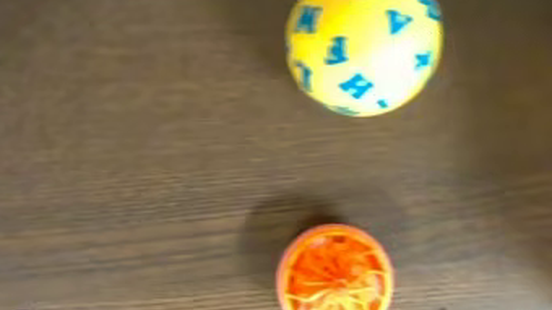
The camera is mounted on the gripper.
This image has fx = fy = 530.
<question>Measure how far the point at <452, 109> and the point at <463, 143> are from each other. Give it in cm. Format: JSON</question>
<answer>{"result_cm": 1.8}</answer>
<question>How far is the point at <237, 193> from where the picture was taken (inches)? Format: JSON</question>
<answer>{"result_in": 10.3}</answer>
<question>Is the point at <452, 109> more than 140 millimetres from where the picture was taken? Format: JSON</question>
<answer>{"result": true}</answer>
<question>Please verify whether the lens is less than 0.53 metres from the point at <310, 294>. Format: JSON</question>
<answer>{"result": true}</answer>
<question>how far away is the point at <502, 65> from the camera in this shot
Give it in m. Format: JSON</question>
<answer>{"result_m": 0.271}</answer>
